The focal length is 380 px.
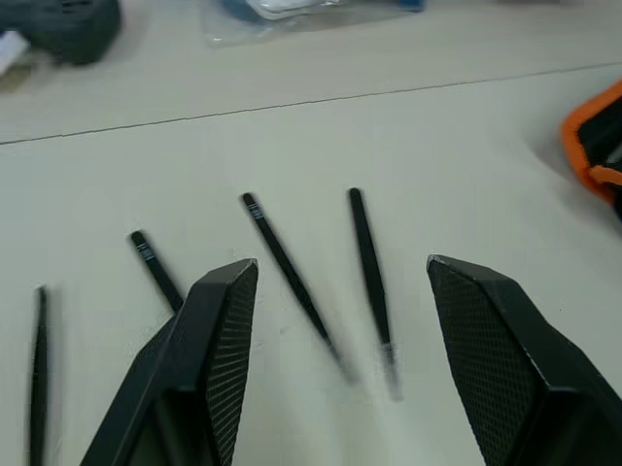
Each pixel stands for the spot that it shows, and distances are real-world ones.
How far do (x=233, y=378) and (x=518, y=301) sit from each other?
2.12 inches

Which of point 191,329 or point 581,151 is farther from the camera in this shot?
point 581,151

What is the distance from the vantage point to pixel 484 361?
0.232 ft

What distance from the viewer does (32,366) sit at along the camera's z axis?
16.5 centimetres

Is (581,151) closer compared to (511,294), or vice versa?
(511,294)

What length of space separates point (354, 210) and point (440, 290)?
12.8cm

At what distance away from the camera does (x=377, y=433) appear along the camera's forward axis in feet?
0.493

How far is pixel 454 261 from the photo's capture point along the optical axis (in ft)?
0.299

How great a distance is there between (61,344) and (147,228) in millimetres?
71

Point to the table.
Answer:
[466,146]

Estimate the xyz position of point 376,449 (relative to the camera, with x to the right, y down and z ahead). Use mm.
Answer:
(25, 84, 146)

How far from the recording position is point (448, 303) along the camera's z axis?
0.089 meters

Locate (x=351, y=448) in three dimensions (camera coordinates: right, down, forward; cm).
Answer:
(1.6, 8.3, 14.7)

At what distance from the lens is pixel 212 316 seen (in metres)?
0.066

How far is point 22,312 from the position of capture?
7.13 inches

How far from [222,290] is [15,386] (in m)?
0.149

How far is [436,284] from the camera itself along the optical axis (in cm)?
9.8

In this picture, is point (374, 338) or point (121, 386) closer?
point (121, 386)
